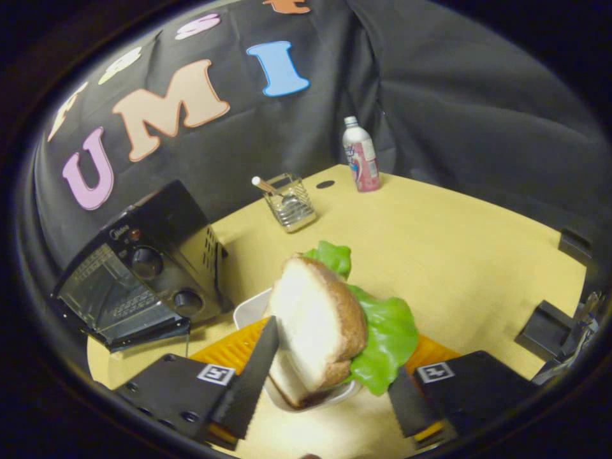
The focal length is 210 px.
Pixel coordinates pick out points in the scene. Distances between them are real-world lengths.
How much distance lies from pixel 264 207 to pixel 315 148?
32.9 cm

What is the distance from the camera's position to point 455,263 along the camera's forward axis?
212mm

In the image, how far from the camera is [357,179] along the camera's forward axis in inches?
17.59

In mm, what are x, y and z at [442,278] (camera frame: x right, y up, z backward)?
(159, -65, -202)

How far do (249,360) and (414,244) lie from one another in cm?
26.7

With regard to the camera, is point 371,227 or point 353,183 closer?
point 371,227

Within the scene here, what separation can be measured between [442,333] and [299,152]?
0.718m

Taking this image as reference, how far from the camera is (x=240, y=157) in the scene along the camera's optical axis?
2.073ft

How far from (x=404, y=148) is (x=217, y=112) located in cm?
74.6

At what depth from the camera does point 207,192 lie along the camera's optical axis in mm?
641

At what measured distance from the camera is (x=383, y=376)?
69 millimetres

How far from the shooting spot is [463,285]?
0.181m

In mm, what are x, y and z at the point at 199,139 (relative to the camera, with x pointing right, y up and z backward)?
(-346, 330, -547)

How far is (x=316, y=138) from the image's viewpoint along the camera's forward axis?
695 millimetres

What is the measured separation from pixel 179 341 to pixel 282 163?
2.171 feet

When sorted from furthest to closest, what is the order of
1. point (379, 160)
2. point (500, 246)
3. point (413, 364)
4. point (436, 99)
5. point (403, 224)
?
point (379, 160)
point (436, 99)
point (403, 224)
point (500, 246)
point (413, 364)

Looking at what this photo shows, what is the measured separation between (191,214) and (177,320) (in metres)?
0.193

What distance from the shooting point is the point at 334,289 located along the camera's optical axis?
0.336ft

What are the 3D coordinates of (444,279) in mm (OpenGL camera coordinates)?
(160, -66, -199)

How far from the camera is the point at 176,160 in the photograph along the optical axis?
0.548 m

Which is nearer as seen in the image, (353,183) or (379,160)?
(353,183)

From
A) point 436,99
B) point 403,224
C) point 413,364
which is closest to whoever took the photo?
point 413,364
